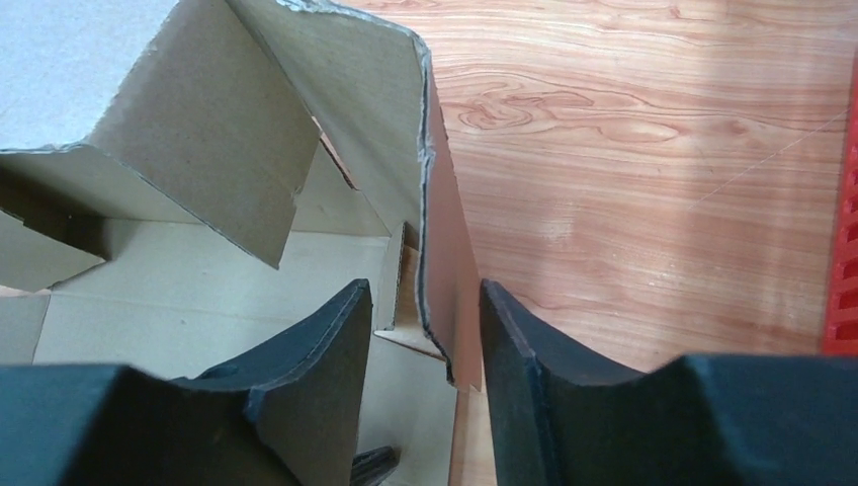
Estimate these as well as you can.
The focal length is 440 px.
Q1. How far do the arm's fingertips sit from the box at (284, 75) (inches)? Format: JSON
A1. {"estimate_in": 3.2}

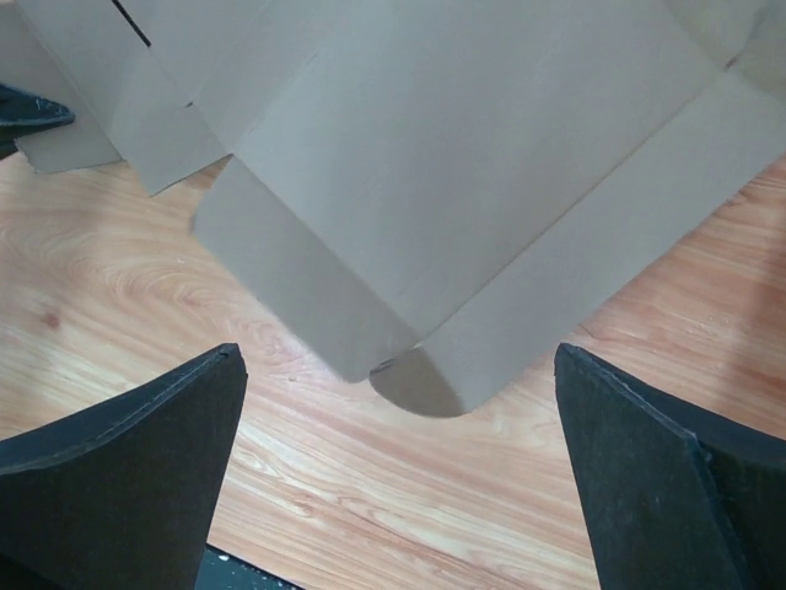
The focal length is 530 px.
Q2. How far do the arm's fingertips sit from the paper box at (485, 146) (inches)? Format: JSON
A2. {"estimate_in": 9.2}

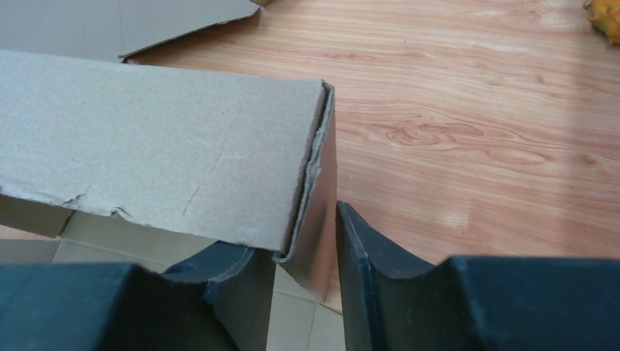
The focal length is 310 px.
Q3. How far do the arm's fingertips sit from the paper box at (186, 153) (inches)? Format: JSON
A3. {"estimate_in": 2.5}

